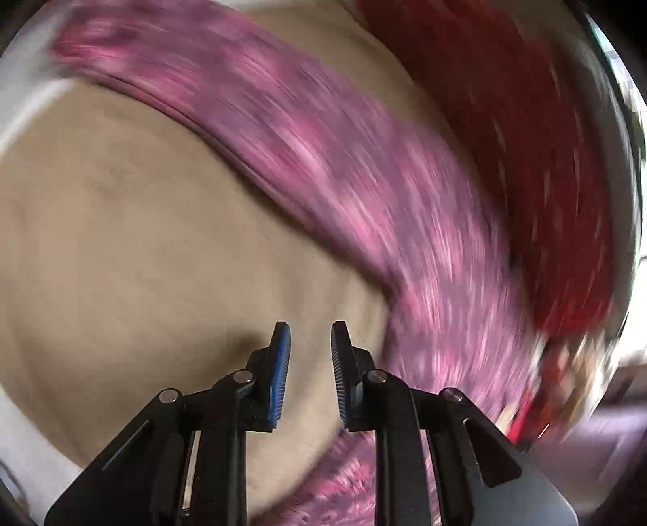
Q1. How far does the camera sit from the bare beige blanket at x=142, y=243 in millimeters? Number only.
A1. 97

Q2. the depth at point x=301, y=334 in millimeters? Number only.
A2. 135

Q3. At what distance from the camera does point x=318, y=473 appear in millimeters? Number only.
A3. 137

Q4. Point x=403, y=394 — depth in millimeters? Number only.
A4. 66

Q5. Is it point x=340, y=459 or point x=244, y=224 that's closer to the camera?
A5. point x=244, y=224

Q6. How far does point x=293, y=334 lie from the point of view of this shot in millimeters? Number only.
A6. 134

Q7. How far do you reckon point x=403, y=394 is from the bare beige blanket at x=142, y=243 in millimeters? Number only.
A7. 124

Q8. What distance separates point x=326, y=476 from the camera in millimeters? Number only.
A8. 138

